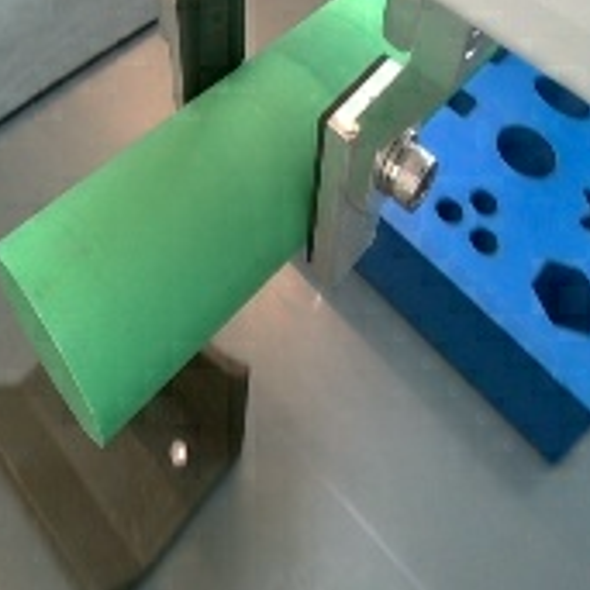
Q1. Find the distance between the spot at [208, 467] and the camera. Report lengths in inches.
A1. Approximately 12.2 in.

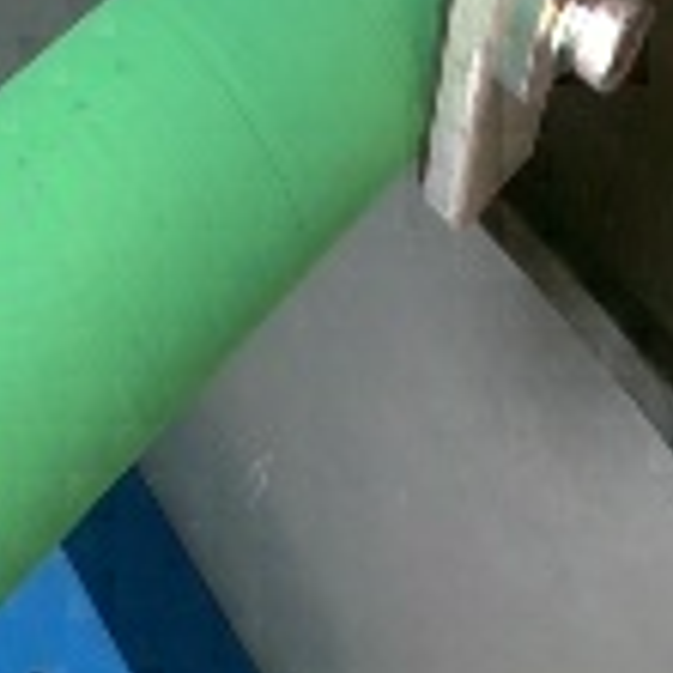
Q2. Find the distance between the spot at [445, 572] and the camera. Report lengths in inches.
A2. Approximately 10.8 in.

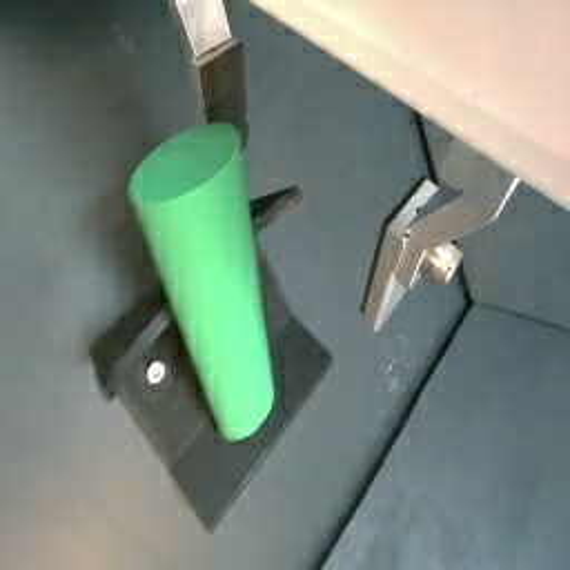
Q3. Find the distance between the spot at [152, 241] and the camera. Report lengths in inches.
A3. Approximately 5.0 in.

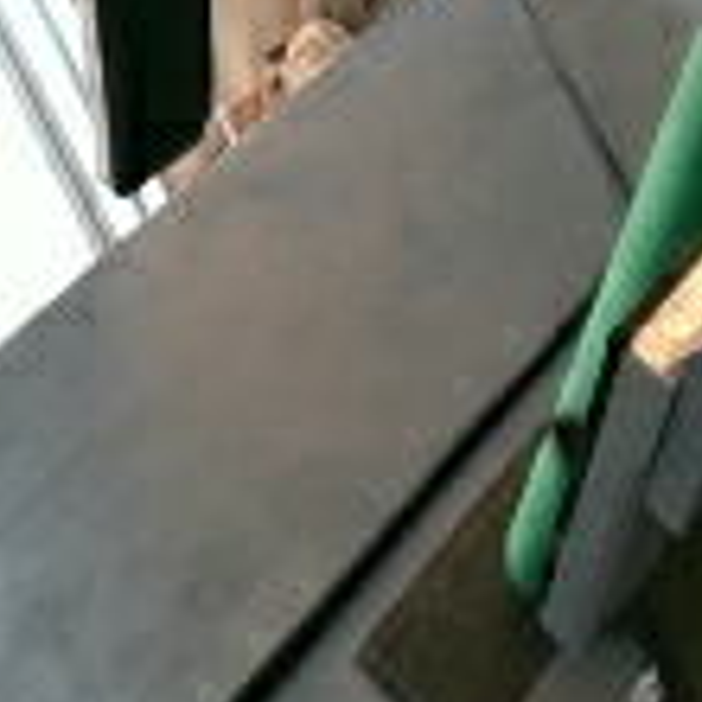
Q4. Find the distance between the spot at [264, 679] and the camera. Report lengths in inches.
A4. Approximately 15.2 in.

